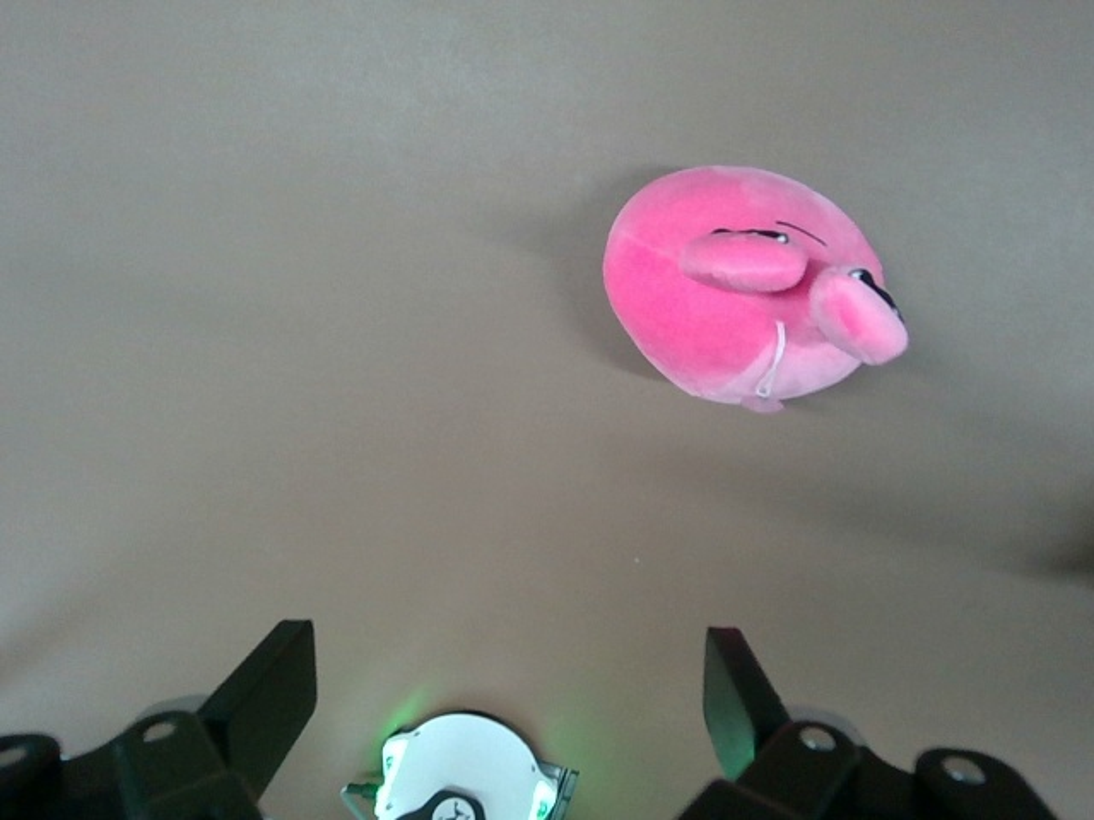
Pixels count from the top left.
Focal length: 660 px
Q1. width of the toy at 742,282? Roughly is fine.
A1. Approx. 16 centimetres.

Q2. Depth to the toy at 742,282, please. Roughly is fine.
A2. Approx. 33 centimetres.

